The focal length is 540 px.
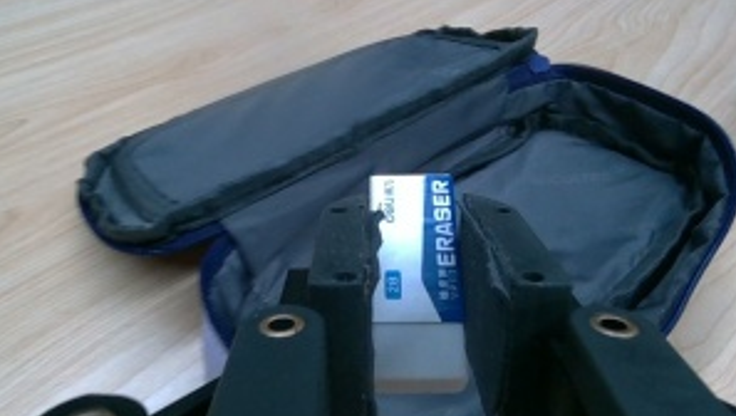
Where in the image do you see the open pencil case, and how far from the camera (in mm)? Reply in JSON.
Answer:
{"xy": [591, 194], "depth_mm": 247}

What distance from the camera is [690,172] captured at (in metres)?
0.240

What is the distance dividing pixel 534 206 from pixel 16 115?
264 mm

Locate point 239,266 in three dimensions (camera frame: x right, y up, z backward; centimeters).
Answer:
(-4.6, -2.1, -19.3)

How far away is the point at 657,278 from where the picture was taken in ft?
0.674

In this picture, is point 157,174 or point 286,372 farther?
point 157,174

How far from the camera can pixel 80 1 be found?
1.176 ft

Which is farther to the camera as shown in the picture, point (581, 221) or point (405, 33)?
point (405, 33)

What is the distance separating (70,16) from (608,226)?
344 millimetres

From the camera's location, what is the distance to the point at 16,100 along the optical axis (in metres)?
0.285

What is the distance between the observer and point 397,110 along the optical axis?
8.71 inches

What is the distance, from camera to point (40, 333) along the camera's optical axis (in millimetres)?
195

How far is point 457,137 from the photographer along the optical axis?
0.822ft

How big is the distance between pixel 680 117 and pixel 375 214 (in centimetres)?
19.5

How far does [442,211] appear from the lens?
3.98 inches

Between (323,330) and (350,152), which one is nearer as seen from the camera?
(323,330)

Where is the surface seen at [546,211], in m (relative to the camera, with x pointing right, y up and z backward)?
(0.079, -0.002, -0.240)

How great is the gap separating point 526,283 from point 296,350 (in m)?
0.032
